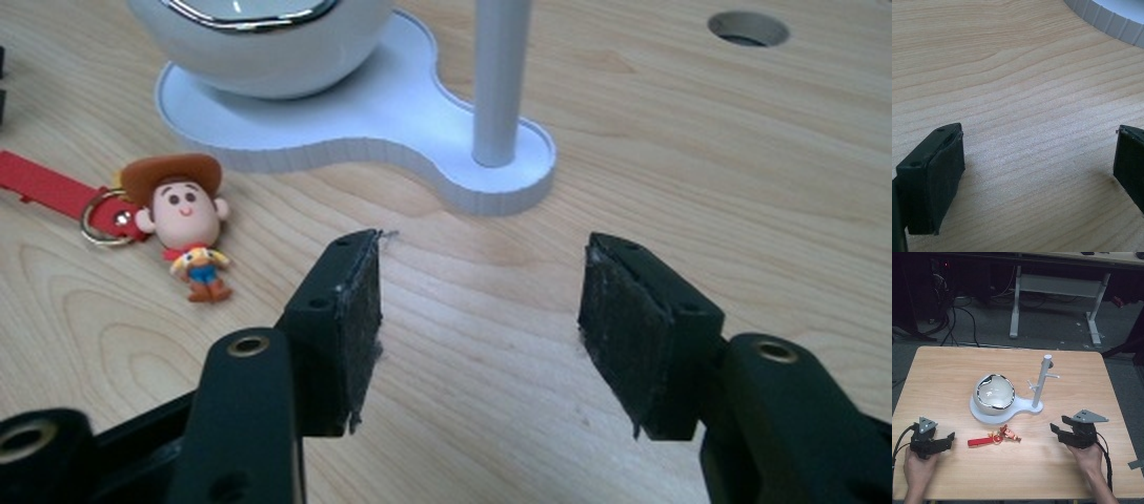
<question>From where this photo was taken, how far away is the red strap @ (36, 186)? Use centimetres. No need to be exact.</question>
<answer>22 centimeters from the camera.</answer>
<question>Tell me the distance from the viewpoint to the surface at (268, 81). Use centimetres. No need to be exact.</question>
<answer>Looks like 22 centimeters.</answer>
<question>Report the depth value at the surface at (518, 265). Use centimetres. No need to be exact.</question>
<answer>Around 19 centimeters.</answer>
